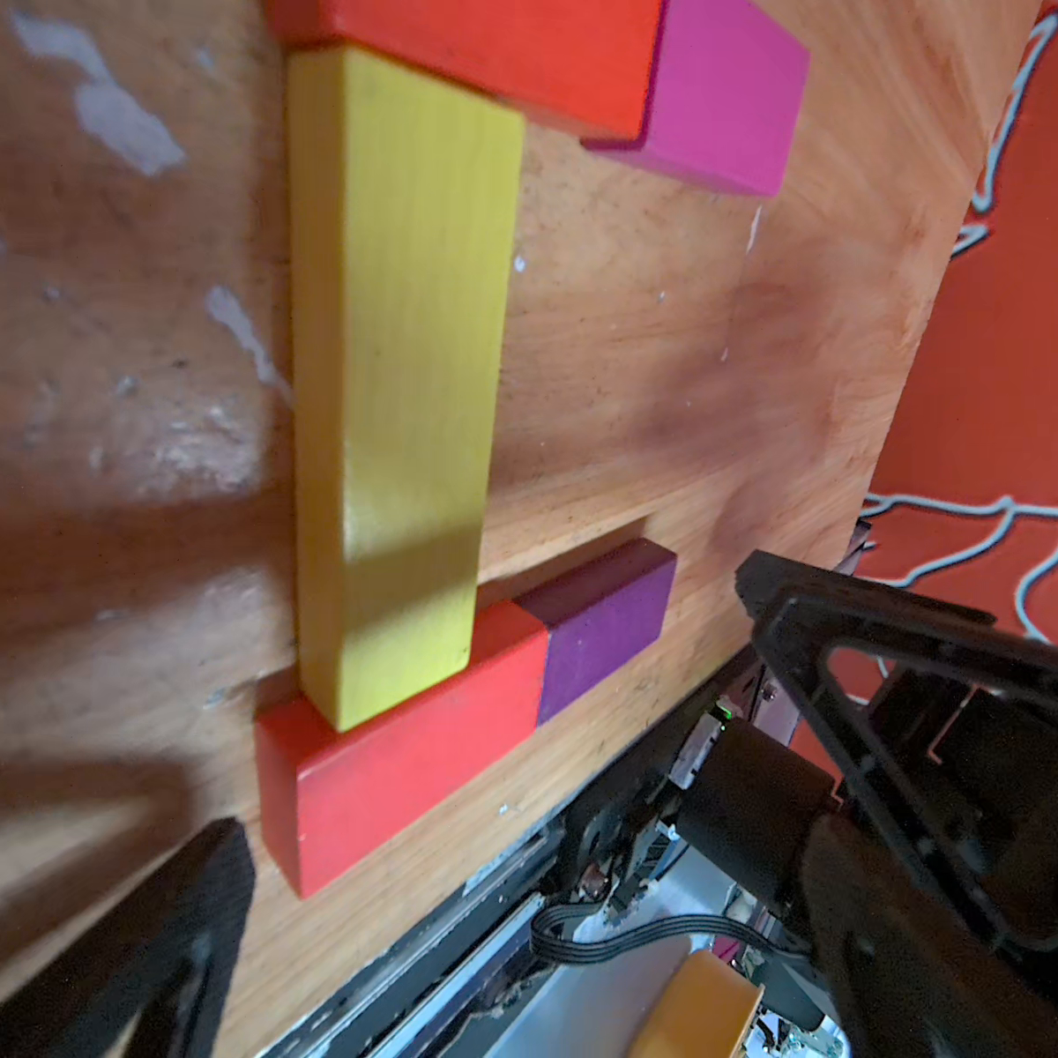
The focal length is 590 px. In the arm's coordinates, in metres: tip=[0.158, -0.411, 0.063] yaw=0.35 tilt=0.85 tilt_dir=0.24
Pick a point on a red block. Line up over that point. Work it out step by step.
Red block: pixel (347, 787)
Where the gripper would land: (413, 746)
Offset right in the image ≈ -0.013 m
Offset up in the image ≈ 0.002 m
Image right, in the arm's axes = (cos(yaw), sin(yaw)) = (cos(0.35), sin(0.35)) = (0.939, 0.343)
Image up, in the arm's axes = (-sin(yaw), cos(yaw)) = (-0.343, 0.939)
Move = offset right * image right + offset up * image up = -0.013 * (0.939, 0.343) + 0.002 * (-0.343, 0.939) = (-0.013, -0.003) m
New position = tip + move = (0.158, -0.411) + (-0.013, -0.003) = (0.145, -0.414) m
Distance to move = sqrt((-0.013)^2 + (-0.003)^2) = 0.013 m
Lined up before moving (within 0.02 m)? 0.013 < 0.02, so yes
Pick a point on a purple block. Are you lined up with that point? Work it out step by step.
Purple block: pixel (599, 607)
Where the gripper would land: (413, 746)
Offset right in the image ≈ 0.058 m
Offset up in the image ≈ -0.004 m
Image right, in the arm's axes = (cos(yaw), sin(yaw)) = (cos(0.35), sin(0.35)) = (0.939, 0.343)
Image up, in the arm's axes = (-sin(yaw), cos(yaw)) = (-0.343, 0.939)
Move = offset right * image right + offset up * image up = 0.058 * (0.939, 0.343) + (-0.004) * (-0.343, 0.939) = (0.056, 0.016) m
New position = tip + move = (0.158, -0.411) + (0.056, 0.016) = (0.214, -0.395) m
Distance to move = sqrt(0.056^2 + 0.016^2) = 0.058 m
Lined up (within 0.02 m)? 0.058 >= 0.02, so no
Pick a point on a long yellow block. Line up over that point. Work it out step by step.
Long yellow block: pixel (406, 152)
Where the gripper would land: (413, 746)
Offset right in the image ≈ 0.011 m
Offset up in the image ≈ 0.090 m
Image right, in the arm's axes = (cos(yaw), sin(yaw)) = (cos(0.35), sin(0.35)) = (0.939, 0.343)
Image up, in the arm's axes = (-sin(yaw), cos(yaw)) = (-0.343, 0.939)
Move = offset right * image right + offset up * image up = 0.011 * (0.939, 0.343) + 0.090 * (-0.343, 0.939) = (-0.021, 0.088) m
New position = tip + move = (0.158, -0.411) + (-0.021, 0.088) = (0.137, -0.323) m
Distance to move = sqrt((-0.021)^2 + 0.088^2) = 0.090 m
Lined up before moving (within 0.02 m)? 0.090 >= 0.02, so no
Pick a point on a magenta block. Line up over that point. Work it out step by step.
Magenta block: pixel (729, 71)
Where the gripper would land: (413, 746)
Offset right in the image ≈ 0.085 m
Offset up in the image ≈ 0.100 m
Image right, in the arm's axes = (cos(yaw), sin(yaw)) = (cos(0.35), sin(0.35)) = (0.939, 0.343)
Image up, in the arm's axes = (-sin(yaw), cos(yaw)) = (-0.343, 0.939)
Move = offset right * image right + offset up * image up = 0.085 * (0.939, 0.343) + 0.100 * (-0.343, 0.939) = (0.046, 0.123) m
New position = tip + move = (0.158, -0.411) + (0.046, 0.123) = (0.204, -0.288) m
Distance to move = sqrt(0.046^2 + 0.123^2) = 0.131 m
Lined up before moving (within 0.02 m)? 0.131 >= 0.02, so no
